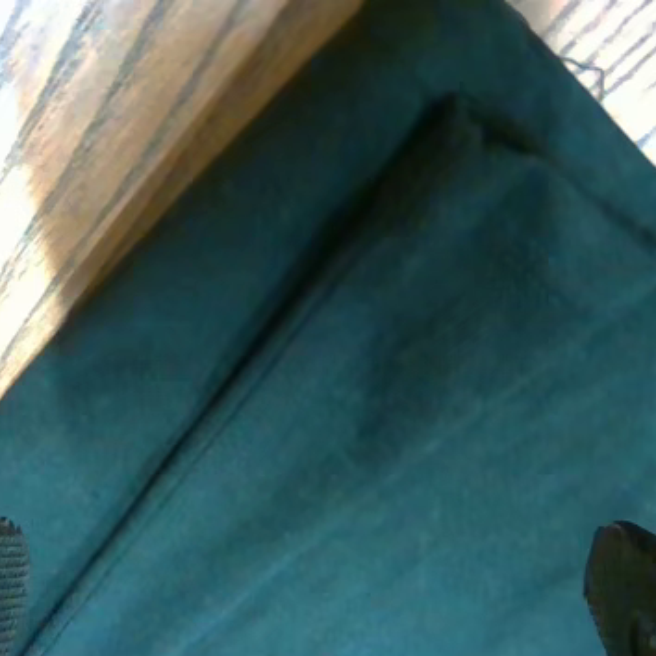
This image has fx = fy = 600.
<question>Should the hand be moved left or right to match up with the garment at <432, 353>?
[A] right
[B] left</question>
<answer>[A] right</answer>
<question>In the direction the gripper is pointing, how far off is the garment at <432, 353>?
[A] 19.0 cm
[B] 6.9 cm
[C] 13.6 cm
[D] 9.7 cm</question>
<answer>[B] 6.9 cm</answer>
